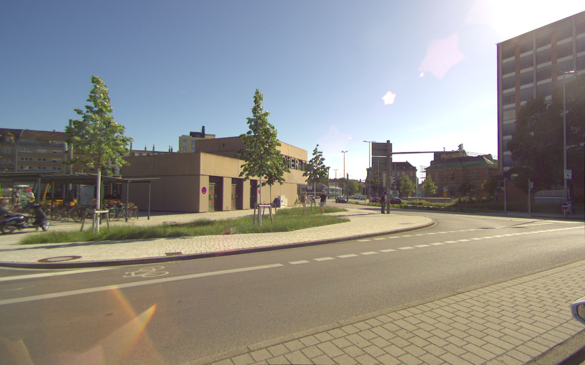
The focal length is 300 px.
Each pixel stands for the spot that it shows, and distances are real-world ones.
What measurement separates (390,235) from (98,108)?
461 inches

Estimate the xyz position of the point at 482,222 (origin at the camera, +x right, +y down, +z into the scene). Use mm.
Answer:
(9853, 1892, 15746)

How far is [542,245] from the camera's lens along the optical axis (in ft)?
27.5

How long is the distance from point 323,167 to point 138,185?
16.2 meters

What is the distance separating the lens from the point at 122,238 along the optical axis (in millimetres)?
9914

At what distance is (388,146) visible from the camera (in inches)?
1052

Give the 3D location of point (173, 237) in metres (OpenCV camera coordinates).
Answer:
(-4.10, 1.70, 10.15)

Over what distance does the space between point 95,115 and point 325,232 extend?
30.4ft

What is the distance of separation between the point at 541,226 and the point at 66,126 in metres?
19.8

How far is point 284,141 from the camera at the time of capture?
3676 cm

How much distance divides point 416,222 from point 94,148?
14076 millimetres

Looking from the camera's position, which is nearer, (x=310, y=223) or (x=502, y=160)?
(x=310, y=223)

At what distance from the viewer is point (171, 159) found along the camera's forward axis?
24363 millimetres

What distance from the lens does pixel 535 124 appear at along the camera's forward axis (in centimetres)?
4275

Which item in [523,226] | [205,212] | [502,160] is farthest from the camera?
[502,160]

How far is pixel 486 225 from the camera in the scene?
14007 millimetres

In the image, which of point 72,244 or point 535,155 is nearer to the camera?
point 72,244

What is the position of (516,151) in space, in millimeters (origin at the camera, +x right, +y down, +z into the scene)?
(36142, -5214, 48914)

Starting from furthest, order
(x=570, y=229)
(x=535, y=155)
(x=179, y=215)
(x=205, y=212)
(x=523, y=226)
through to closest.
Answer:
1. (x=535, y=155)
2. (x=205, y=212)
3. (x=179, y=215)
4. (x=523, y=226)
5. (x=570, y=229)

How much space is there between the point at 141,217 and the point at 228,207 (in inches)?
347

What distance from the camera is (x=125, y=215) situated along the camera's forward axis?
17.5 m

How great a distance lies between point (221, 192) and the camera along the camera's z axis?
25777mm

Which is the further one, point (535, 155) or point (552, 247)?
point (535, 155)
